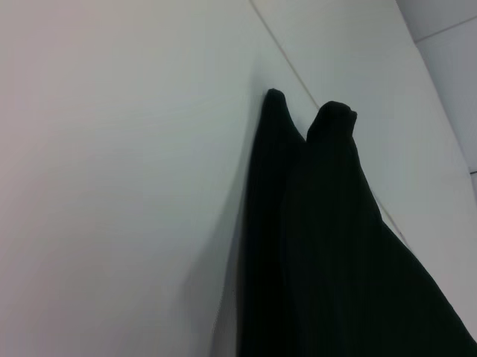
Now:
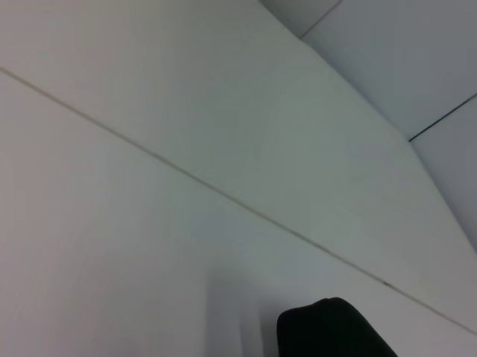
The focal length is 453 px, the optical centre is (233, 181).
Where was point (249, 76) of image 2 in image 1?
[378, 66]
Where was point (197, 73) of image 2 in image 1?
[349, 51]
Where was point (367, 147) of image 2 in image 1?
[442, 165]
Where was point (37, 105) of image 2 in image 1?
[268, 45]
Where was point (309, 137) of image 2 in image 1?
[407, 139]
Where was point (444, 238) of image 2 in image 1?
out of view
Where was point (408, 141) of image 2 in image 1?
[470, 172]
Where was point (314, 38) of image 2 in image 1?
[426, 47]
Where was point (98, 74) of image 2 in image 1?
[298, 31]
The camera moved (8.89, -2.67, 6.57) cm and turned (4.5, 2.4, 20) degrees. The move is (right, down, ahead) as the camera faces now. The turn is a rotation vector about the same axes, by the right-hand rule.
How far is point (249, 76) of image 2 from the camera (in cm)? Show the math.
Same point in image 1: (378, 66)
Lens distortion: small
With the camera's turn undone = (378, 66) rotated by (-4.5, -2.4, -20) degrees = (315, 66)
Shift in x = 315 - 249 = 66 px
Pixels from centre = 315 - 233 = 82 px
Depth = (focal length * move right - pixels from centre * move ahead) / shift = (453 * 8.89 - 82 * 6.57) / 66 = (4027.17 - 538.74) / 66 = 3488.43 / 66 = 52.9 cm
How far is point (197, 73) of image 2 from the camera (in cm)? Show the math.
Same point in image 1: (349, 51)
Lens distortion: small
With the camera's turn undone = (349, 51) rotated by (-4.5, -2.4, -20) degrees = (283, 61)
Shift in x = 283 - 197 = 86 px
Pixels from centre = 283 - 233 = 50 px
Depth = (focal length * move right - pixels from centre * move ahead) / shift = (453 * 8.89 - 50 * 6.57) / 86 = (4027.17 - 328.5) / 86 = 3698.67 / 86 = 43.0 cm
